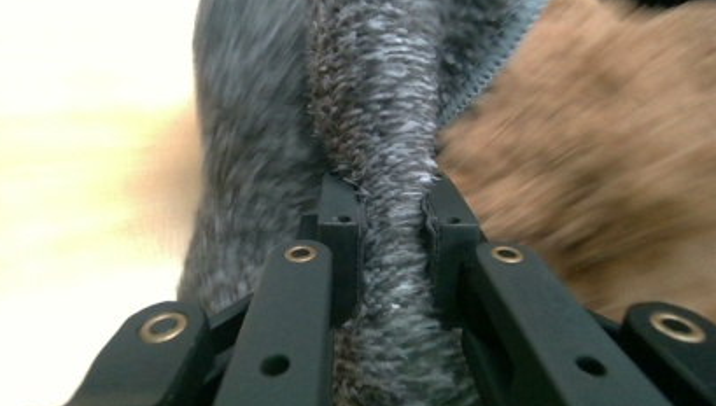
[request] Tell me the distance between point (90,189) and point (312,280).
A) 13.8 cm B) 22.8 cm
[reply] A
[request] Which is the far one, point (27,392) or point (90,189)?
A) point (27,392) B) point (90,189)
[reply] B
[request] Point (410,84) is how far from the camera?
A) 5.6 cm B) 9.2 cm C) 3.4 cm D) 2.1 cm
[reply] B
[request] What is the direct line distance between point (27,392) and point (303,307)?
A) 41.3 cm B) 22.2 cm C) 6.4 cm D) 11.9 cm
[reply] D
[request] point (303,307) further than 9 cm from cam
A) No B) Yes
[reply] A
